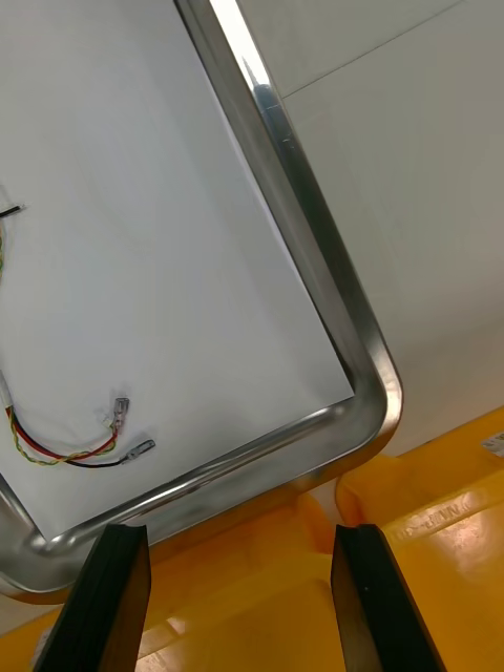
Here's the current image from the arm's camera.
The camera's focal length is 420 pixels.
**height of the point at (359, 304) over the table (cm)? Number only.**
3.1

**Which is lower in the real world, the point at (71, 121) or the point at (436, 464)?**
point at (71, 121)

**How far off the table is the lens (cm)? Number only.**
23.3

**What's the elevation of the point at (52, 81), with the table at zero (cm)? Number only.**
0.0

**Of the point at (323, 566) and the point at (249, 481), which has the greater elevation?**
point at (323, 566)

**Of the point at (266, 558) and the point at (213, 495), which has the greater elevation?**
point at (266, 558)

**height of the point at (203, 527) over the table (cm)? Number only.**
2.8

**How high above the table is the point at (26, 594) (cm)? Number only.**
3.0

